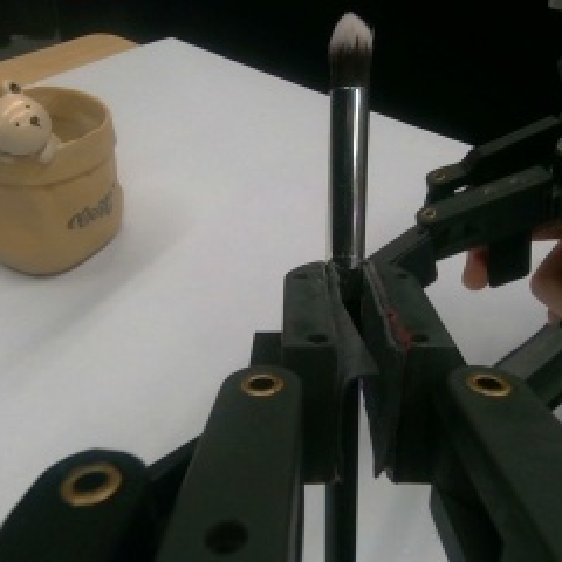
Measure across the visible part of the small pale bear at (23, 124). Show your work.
Physical size ≈ 2.9 cm
Edges: (4, 157), (37, 103)
Apparent size = √((37 − 4)² + (157 − 103)²) = 63 px
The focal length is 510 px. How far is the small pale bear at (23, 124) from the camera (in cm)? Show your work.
Distance from the camera = focal length × physical size ÷ apparent size = 510 × 2.9 ÷ 63 = 23.5 cm
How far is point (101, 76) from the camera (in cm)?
49.4
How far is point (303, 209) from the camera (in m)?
0.381
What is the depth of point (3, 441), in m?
0.220
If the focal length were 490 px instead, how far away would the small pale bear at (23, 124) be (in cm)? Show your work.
Distance from the camera = focal length × physical size ÷ apparent size = 490 × 2.9 ÷ 63 = 22.6 cm
